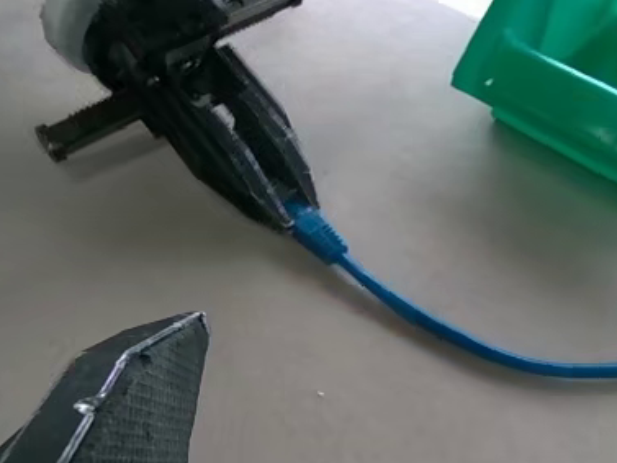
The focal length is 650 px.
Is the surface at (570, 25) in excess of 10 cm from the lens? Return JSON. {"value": true}
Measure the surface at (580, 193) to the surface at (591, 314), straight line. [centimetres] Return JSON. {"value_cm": 6.4}
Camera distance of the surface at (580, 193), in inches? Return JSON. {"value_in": 10.3}
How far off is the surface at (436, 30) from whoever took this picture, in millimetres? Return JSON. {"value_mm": 356}
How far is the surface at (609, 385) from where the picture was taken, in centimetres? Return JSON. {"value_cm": 19.9}
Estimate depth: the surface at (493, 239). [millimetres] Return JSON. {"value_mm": 245}
